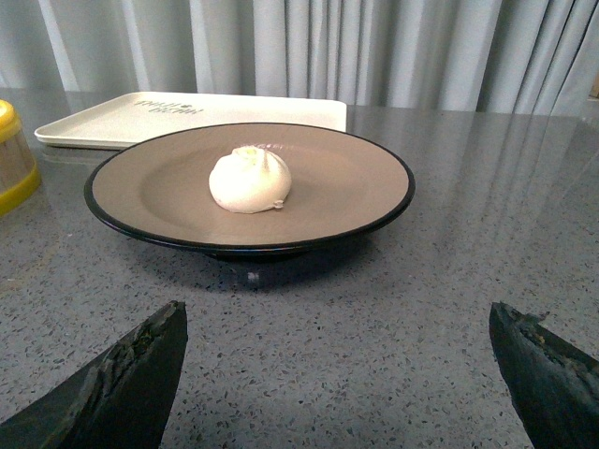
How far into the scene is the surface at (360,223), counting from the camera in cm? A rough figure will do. 20 cm.
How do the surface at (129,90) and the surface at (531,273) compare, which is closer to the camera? The surface at (531,273).
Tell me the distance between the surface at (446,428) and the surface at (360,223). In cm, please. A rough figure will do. 10 cm.
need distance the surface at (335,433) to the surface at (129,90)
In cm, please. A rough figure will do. 79 cm.
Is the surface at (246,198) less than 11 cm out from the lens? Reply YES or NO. NO.
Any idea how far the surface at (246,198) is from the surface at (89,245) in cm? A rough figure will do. 12 cm.
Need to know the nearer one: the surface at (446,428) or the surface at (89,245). The surface at (446,428).
